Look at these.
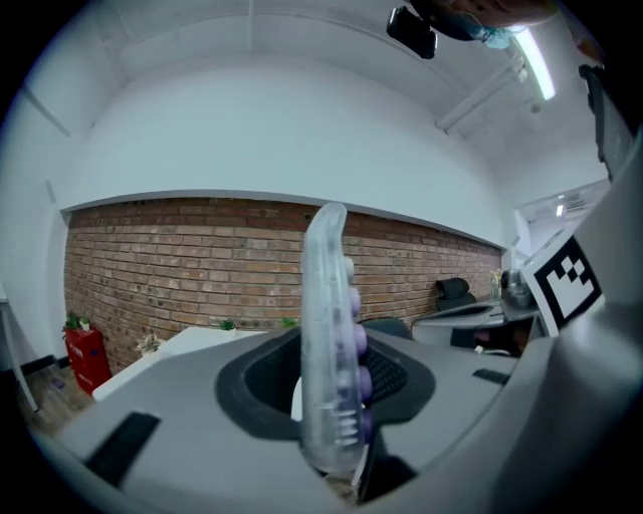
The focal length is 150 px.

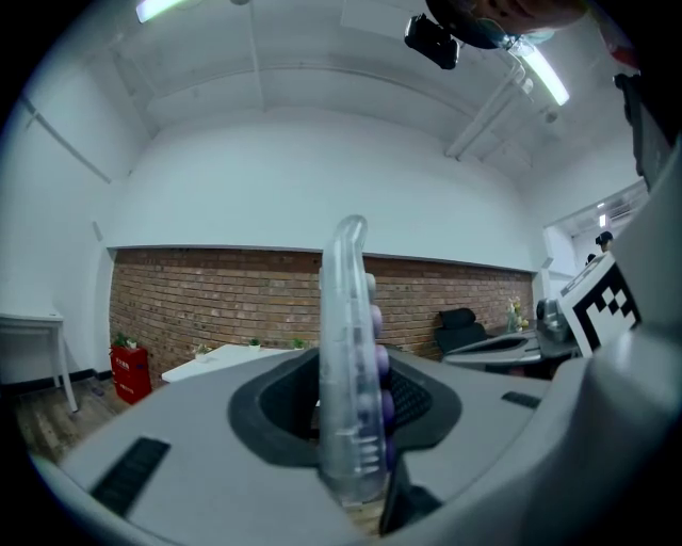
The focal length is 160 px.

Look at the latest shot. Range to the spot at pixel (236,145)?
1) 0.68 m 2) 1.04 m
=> 2
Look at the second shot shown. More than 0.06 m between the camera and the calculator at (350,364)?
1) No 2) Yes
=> 2
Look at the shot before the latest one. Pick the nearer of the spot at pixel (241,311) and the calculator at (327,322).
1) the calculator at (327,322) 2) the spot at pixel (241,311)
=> 1
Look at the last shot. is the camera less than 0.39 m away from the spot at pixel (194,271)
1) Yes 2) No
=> 2
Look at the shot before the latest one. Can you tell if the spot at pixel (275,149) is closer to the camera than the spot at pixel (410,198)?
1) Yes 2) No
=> 1
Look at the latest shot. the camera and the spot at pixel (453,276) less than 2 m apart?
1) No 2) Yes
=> 2
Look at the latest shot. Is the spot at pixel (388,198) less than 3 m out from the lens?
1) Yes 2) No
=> 1
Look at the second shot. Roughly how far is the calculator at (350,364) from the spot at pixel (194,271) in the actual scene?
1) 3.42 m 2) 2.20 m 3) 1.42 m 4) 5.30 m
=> 3
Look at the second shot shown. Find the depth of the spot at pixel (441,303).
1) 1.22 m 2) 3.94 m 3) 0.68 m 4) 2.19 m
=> 1
